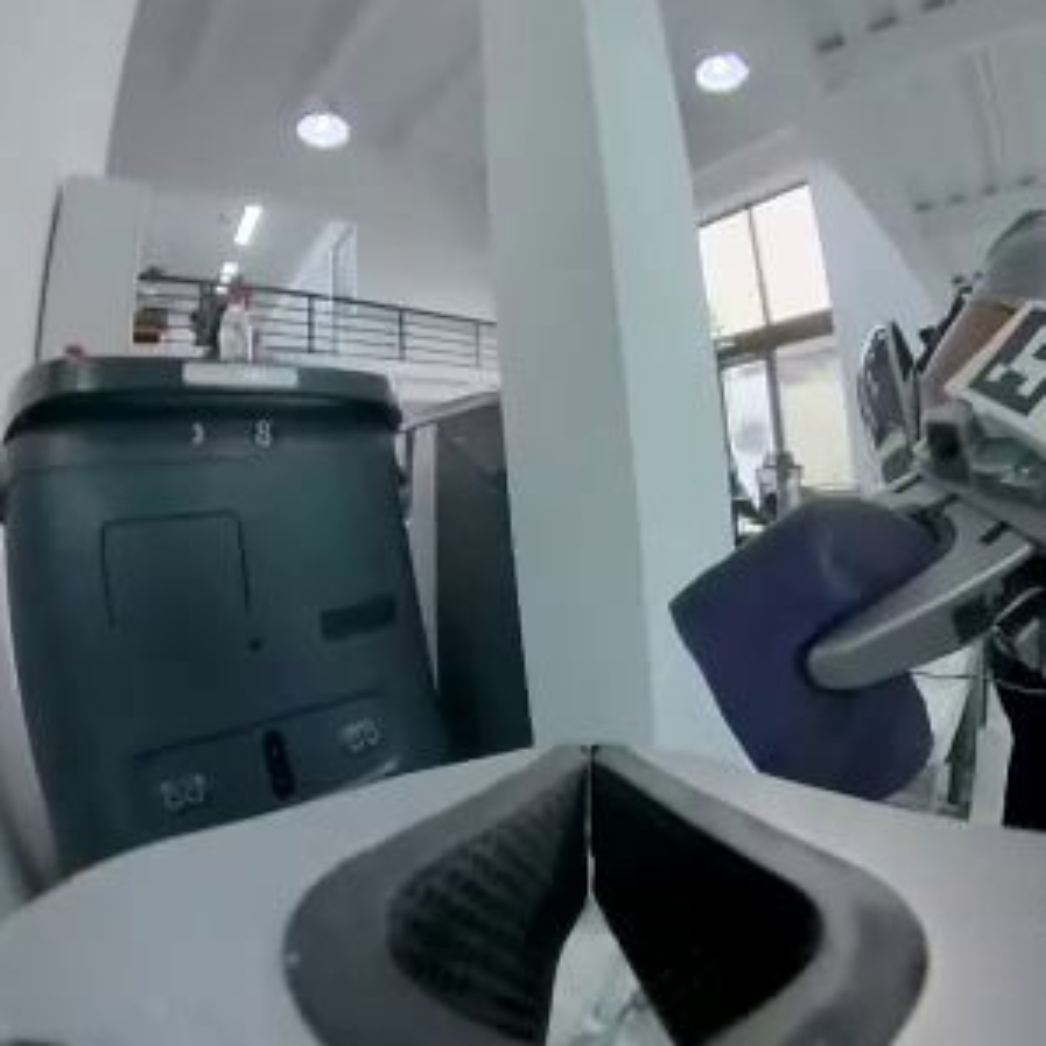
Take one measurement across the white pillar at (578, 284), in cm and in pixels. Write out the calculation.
Real size ≈ 28.7 cm
Edges: (496, 290), (702, 275)
Apparent size = √((702 − 496)² + (290 − 275)²) = 207 px
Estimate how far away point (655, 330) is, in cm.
61.6
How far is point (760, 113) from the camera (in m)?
3.739
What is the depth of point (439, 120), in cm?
351.0
